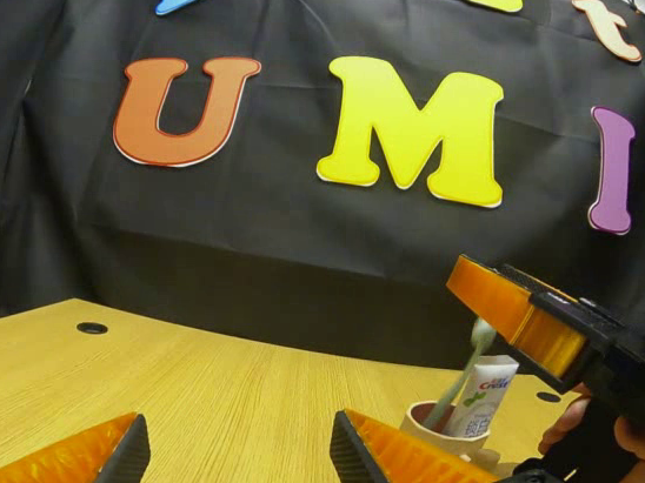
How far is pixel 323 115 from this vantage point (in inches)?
27.10

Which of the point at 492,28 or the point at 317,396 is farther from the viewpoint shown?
the point at 492,28

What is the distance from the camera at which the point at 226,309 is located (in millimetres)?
651

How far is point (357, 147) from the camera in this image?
2.218 ft

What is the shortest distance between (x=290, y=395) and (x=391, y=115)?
57.4 cm

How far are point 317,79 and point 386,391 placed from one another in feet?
2.144

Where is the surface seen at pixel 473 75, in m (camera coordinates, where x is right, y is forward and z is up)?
(0.334, 0.679, 0.392)

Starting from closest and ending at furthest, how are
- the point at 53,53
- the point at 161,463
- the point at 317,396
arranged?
the point at 161,463
the point at 317,396
the point at 53,53

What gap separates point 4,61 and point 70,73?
6.63 inches

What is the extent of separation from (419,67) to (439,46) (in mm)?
96

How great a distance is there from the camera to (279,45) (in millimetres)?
720

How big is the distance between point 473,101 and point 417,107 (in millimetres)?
125

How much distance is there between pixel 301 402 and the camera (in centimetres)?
41.8

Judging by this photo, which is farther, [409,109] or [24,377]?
[409,109]

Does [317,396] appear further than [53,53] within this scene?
No

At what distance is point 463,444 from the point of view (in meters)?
0.228

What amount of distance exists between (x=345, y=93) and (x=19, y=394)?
74.9 cm

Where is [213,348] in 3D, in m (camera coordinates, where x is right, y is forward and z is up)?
(-0.164, 0.541, -0.188)

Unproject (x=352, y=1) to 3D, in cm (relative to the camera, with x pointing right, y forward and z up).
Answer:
(10.6, 72.6, 64.4)

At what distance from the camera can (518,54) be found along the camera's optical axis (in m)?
0.688

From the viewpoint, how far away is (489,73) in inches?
26.80

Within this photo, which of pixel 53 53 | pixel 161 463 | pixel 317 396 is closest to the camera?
pixel 161 463

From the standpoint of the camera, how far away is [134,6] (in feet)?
2.333
